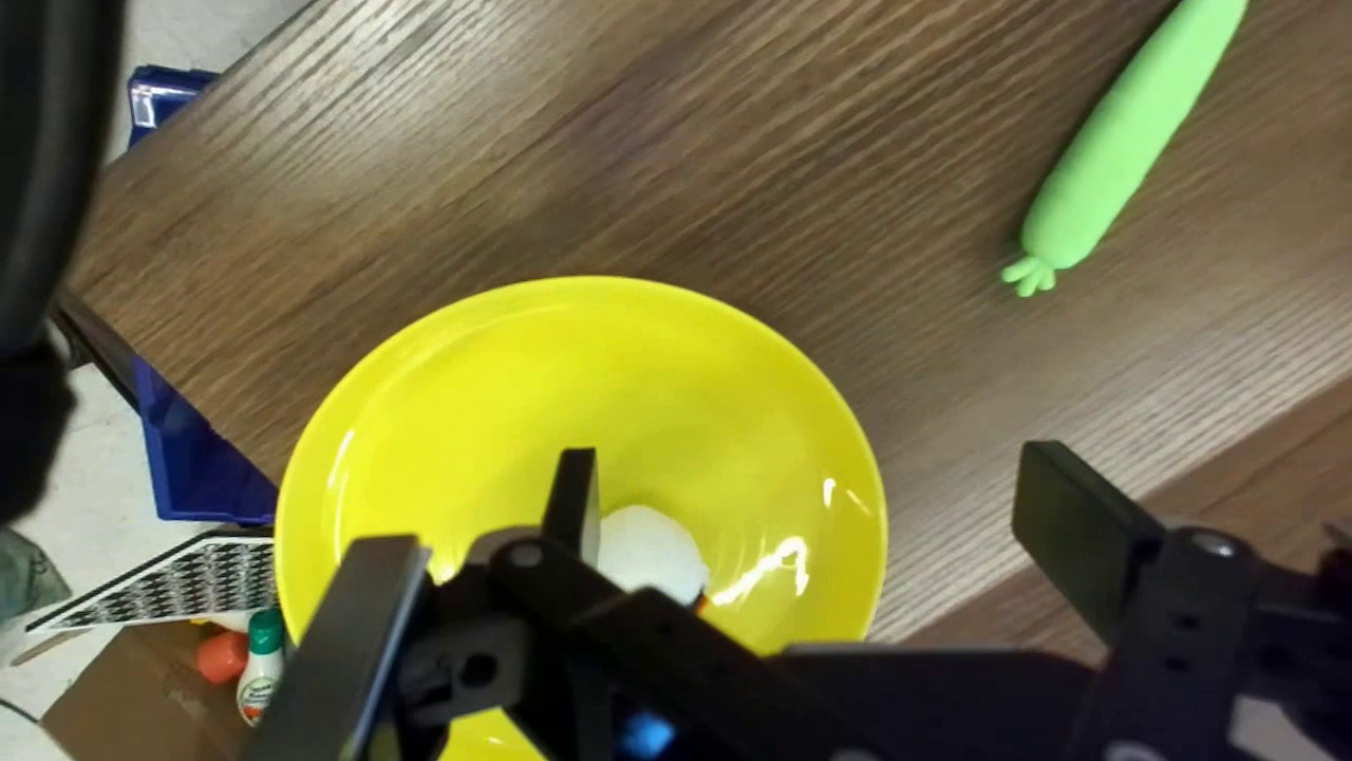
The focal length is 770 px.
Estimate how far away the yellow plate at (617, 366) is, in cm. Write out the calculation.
Physical size ≈ 17.0 cm
Opposite edges: (295, 451), (877, 471)
Size in pixels = √((877 - 295)² + (471 - 451)²) = 582 px
Depth = focal length · physical size / size in pixels = 770 · 17.0 / 582 = 22.5 cm
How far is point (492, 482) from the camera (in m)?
0.242
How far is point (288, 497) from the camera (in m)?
0.224
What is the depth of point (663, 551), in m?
0.234
